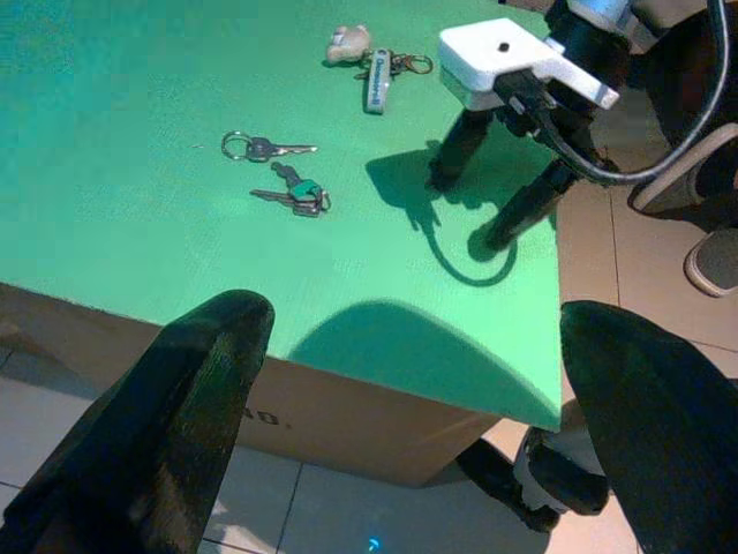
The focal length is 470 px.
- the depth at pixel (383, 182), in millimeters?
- 356 millimeters
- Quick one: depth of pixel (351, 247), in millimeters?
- 322 millimeters
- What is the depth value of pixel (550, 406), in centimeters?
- 28.3 centimeters
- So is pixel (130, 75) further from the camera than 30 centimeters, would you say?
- Yes
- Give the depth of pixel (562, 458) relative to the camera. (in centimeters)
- 46.3 centimeters
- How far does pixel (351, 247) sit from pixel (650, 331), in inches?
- 9.9 inches
